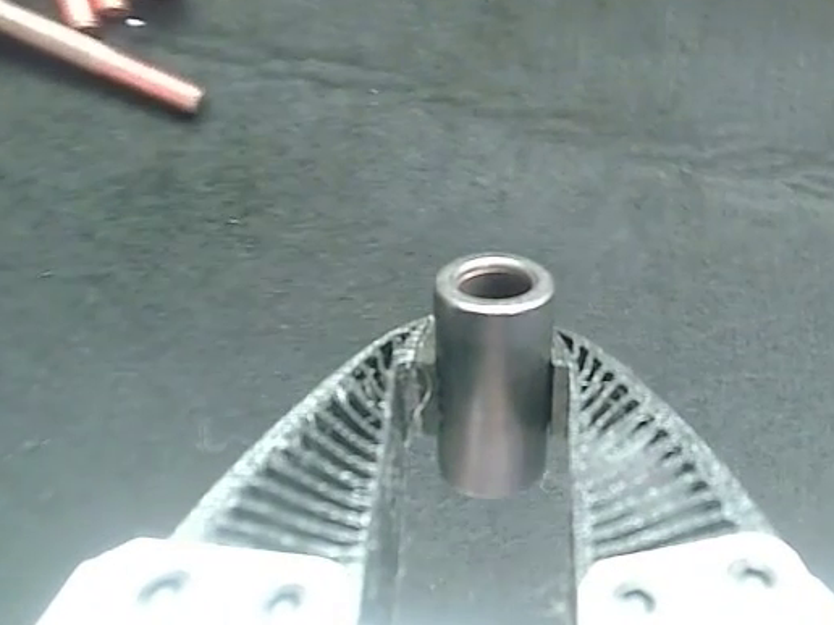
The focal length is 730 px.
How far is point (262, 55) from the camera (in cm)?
24.8
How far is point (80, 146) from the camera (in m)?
0.229
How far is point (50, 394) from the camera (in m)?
0.210
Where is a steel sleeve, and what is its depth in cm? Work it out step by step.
Position in the image: (495, 411)
Endpoints: (493, 254), (493, 498)
Size in the image = 498 − 254 = 244 px
Physical size ≈ 4.1 cm
Distance = focal length × physical size ÷ size in the image = 730 × 4.1 ÷ 244 = 12.3 cm
